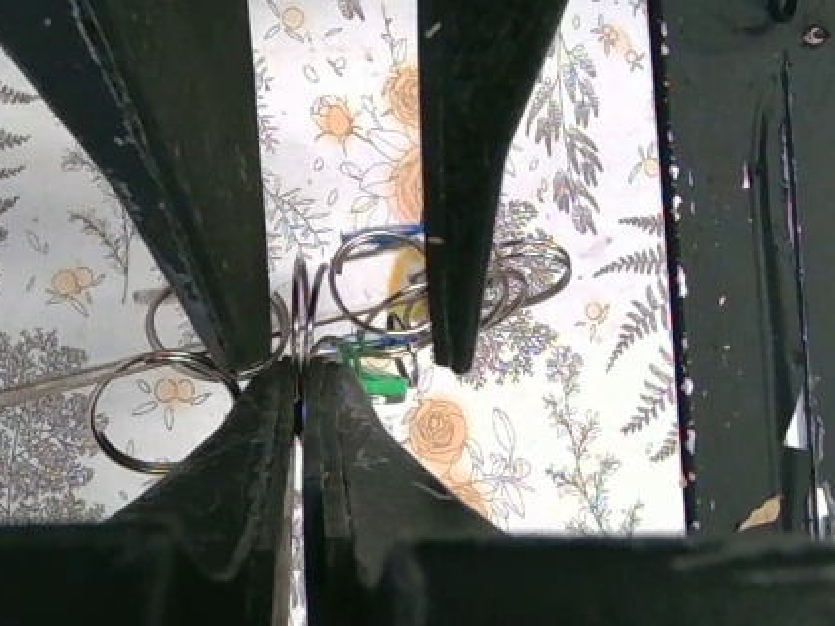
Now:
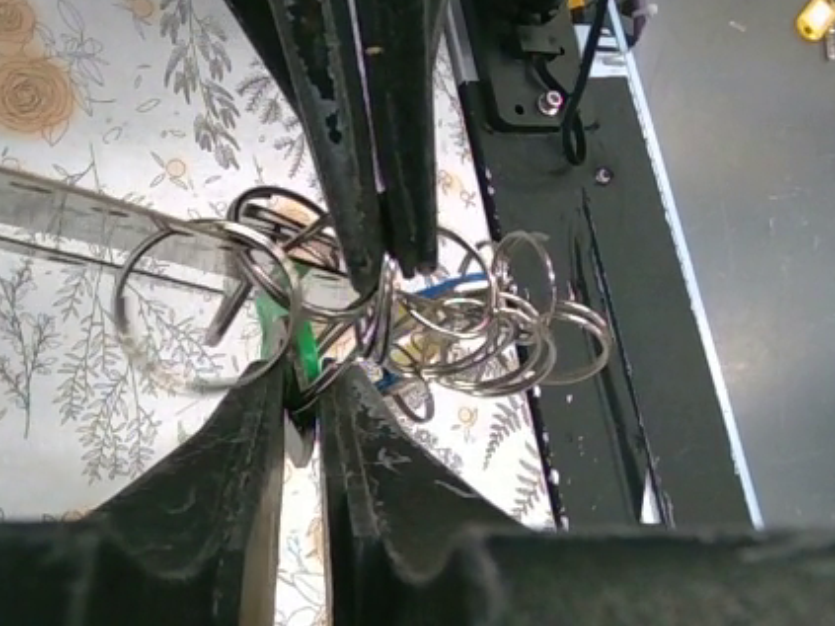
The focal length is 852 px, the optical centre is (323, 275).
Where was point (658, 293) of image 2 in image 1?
out of view
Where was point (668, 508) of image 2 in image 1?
[818, 433]
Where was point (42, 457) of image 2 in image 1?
[139, 322]
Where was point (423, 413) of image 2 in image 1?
[544, 307]
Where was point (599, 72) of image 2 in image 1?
out of view
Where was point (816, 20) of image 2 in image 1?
out of view
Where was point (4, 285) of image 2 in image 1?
hidden
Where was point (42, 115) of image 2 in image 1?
out of view
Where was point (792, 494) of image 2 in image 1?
out of view
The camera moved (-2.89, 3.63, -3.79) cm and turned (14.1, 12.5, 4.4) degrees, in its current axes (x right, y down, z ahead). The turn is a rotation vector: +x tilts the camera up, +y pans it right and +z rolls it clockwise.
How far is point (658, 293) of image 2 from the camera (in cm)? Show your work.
In image 1: out of view, so can't triangulate
Estimated depth ≈ 48.9 cm
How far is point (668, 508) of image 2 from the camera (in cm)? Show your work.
In image 1: (818, 433)
Lens distortion: small
With the camera's turn undone = (818, 433) rotated by (-14.1, -12.5, -4.4) degrees = (636, 606)
Disparity in y = 606 - 508 = 98 px
Pixels from centre = 606 - 275 = 331 px
Depth = (focal length · move down - pixels from centre · move ahead) / disparity = (852 · 3.63 - 331 · (-3.79)) / 98 = (3092.76 - (-1254.49)) / 98 = 4347.25 / 98 = 44.4 cm
